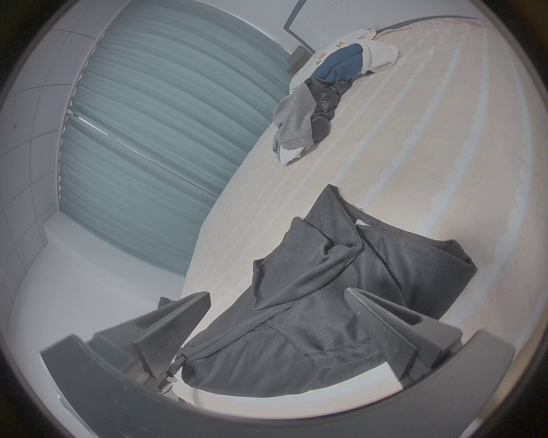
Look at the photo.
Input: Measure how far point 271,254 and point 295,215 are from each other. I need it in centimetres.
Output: They're about 8.5 centimetres apart.
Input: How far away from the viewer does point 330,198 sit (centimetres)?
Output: 19.9 centimetres.
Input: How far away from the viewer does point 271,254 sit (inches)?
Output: Around 10.1 inches.
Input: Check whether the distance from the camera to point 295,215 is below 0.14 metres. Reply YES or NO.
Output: NO
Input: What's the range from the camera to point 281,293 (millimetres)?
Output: It's roughly 185 millimetres from the lens.
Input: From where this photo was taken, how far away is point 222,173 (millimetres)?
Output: 1496 millimetres.
